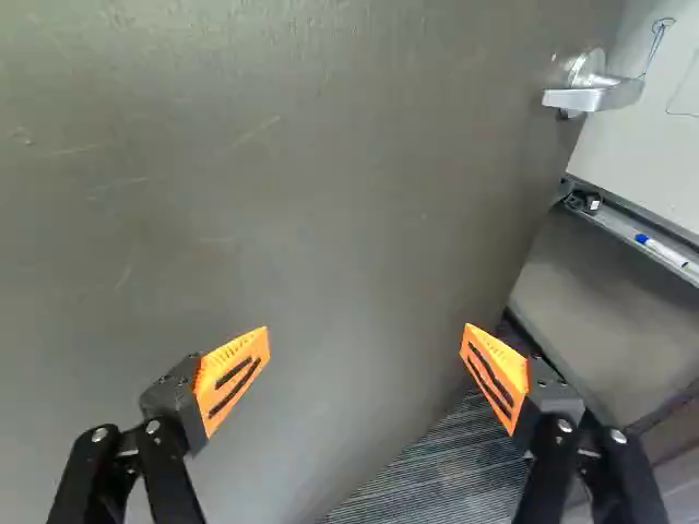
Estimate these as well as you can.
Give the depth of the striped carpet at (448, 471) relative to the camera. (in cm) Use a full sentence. The distance between the lens and the striped carpet at (448, 471) is 82.9 cm.
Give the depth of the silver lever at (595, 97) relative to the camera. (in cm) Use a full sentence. The distance between the lens and the silver lever at (595, 97) is 25.4 cm.
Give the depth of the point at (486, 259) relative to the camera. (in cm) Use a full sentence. The distance between the lens and the point at (486, 259) is 44.2 cm.
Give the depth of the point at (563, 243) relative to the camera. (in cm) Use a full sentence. The distance between the lens and the point at (563, 243) is 101.0 cm.
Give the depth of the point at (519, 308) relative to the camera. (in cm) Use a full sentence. The distance between the lens and the point at (519, 308) is 126.8 cm.
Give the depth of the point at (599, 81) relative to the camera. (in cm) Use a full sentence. The distance between the lens and the point at (599, 81) is 28.6 cm.
